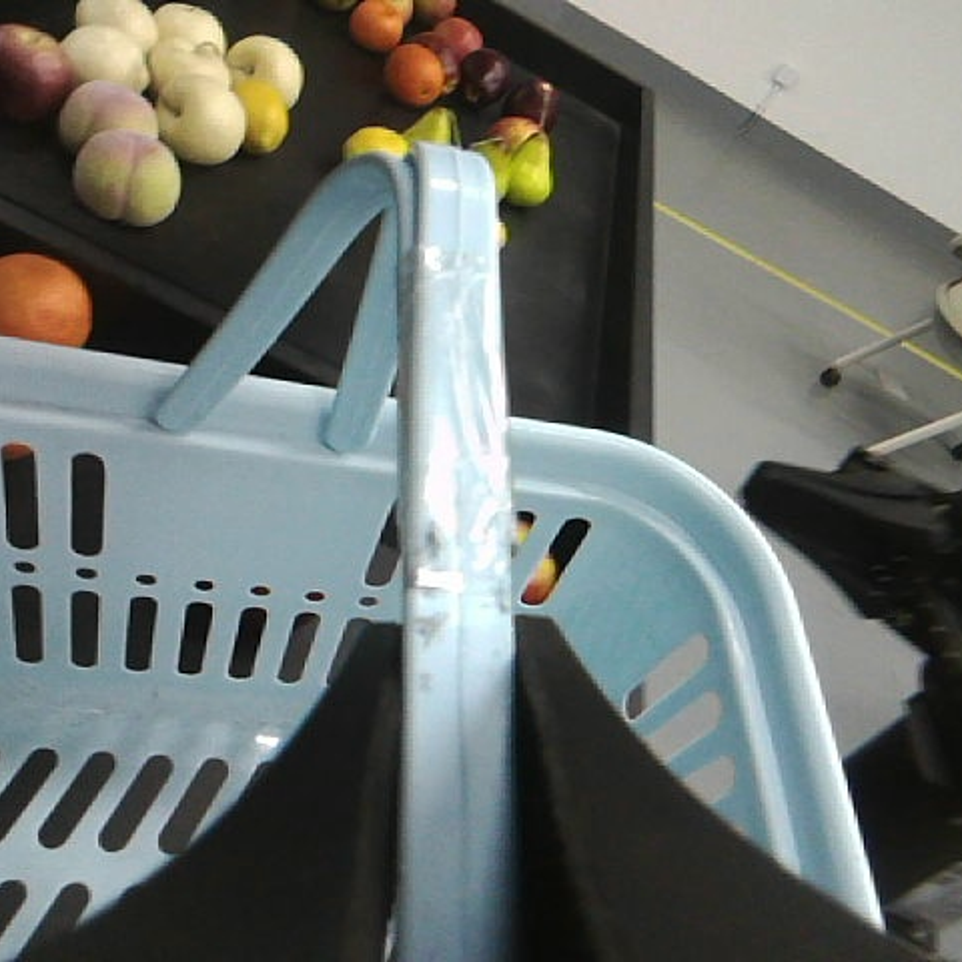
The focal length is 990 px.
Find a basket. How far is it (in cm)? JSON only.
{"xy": [115, 562], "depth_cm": 27.9}
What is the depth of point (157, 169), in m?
0.784
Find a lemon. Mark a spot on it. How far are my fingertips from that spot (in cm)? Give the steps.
Where the fingertips would meet: at (461, 688), depth ≈ 12.0 cm
Lemon: at (263, 101), depth ≈ 97.6 cm
Forward = object depth − fingertip depth = 97.6 − 12.0 = 85.6 cm
Right of the fingertips ≈ -19.2 cm
Down from the fingertips ≈ -36.3 cm
Total distance = √(forward² + right² + down²) = √(85.6² + (-19.2)² + (-36.3)²) = 94.9 cm
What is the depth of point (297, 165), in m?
1.023
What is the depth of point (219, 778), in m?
0.328
